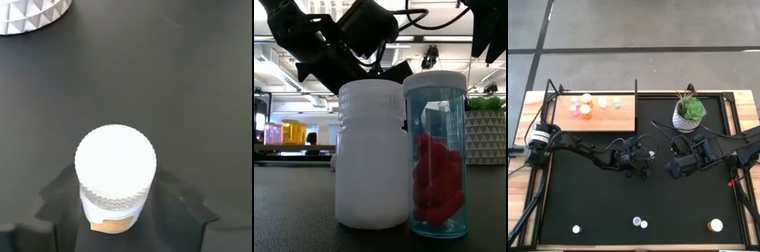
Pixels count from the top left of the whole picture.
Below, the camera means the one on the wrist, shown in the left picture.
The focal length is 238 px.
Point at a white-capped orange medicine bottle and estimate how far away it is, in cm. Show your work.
Position in the image: (115, 172)
Edge pixels: (80, 184), (155, 172)
Size in pixels = √((155 - 80)² + (184 - 172)²) = 76 px
Real size ≈ 2.8 cm
Depth = focal length · real size / size in pixels = 238 · 2.8 / 76 = 8.8 cm
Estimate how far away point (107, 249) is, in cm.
12.8
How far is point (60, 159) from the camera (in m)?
0.160
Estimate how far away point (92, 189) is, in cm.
8.7
